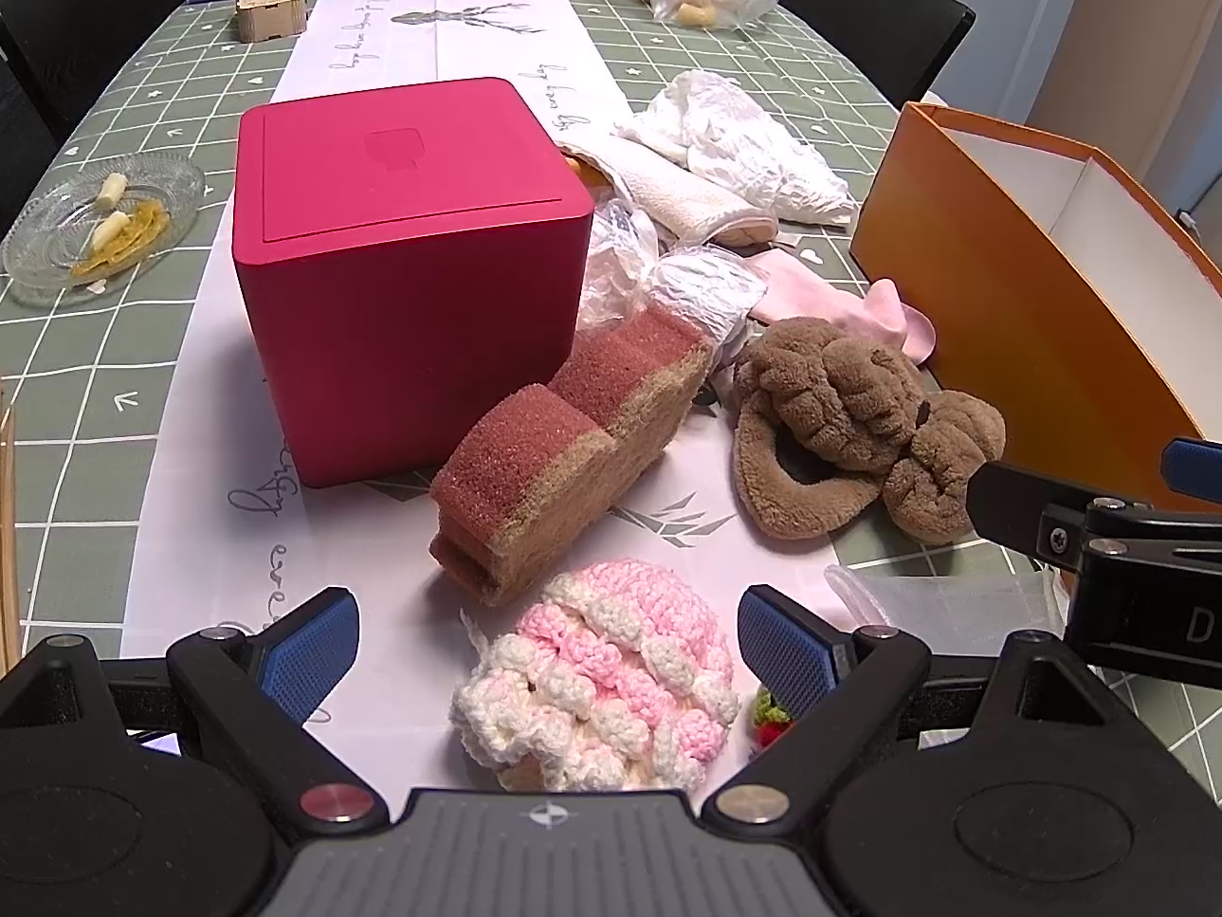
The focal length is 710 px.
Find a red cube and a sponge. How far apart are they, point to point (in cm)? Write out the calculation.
Red cube: at (403, 268), depth ≈ 21.5 cm
Sponge: at (572, 449), depth ≈ 21.4 cm
Difference in the image plane ≈ 7.7 cm
Depth difference = 21.5 - 21.4 = 0.1 cm
Straight-line distance = √(difference in the image plane² + depth difference²) = √(7.7² + 0.1²) = 7.7 cm
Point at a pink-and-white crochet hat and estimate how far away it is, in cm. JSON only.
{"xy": [597, 682], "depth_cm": 21.1}
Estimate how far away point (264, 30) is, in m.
0.594
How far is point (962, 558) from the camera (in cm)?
28.8
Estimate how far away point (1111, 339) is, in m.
0.235
